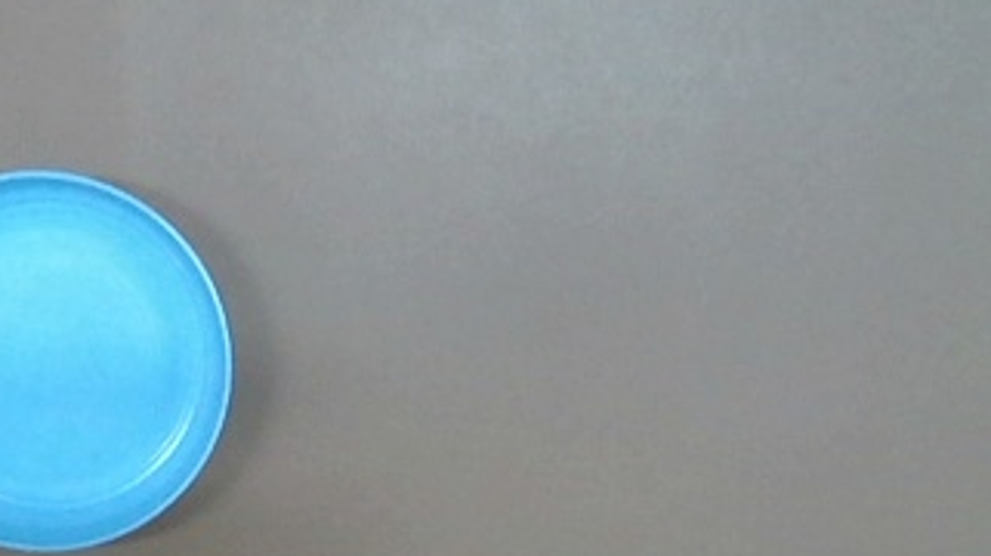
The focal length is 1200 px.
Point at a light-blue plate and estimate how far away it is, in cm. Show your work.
Location: (41, 328)
Opposite edges: (40, 174), (40, 551)
Span in pixels = 551 - 174 = 377 px
Physical span ≈ 19.7 cm
Distance from the camera = focal length * physical span / span in pixels = 1200 * 19.7 / 377 = 62.7 cm
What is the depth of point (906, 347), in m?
0.63
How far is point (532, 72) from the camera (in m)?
0.62
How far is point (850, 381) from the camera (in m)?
0.63
